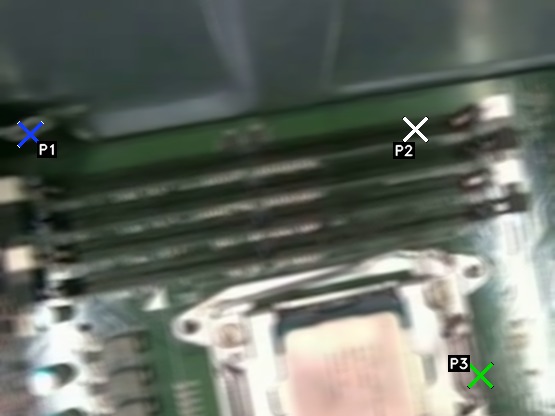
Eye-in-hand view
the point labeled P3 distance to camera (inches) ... 7.7
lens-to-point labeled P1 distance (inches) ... 7.5
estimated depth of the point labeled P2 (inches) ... 8.0
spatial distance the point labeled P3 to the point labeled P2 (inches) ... 3.3
